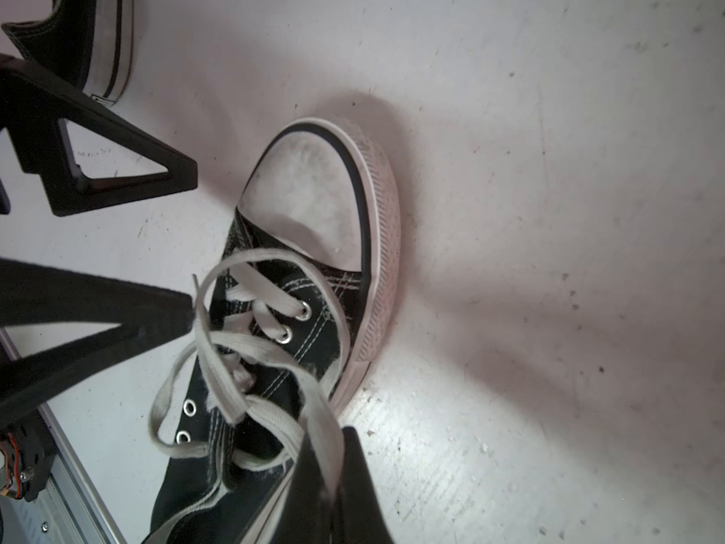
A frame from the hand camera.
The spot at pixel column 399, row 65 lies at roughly 14 cm from the camera.
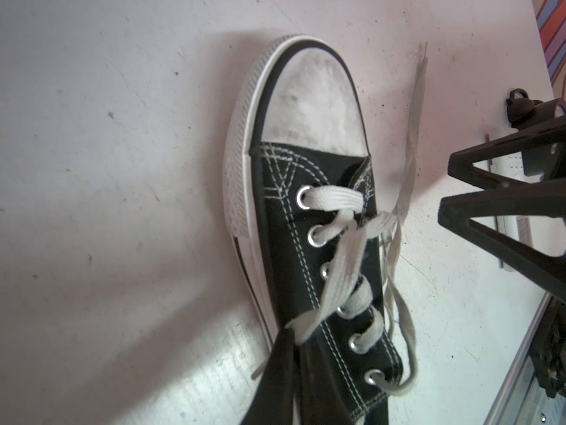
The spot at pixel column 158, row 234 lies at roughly 11 cm from the camera.
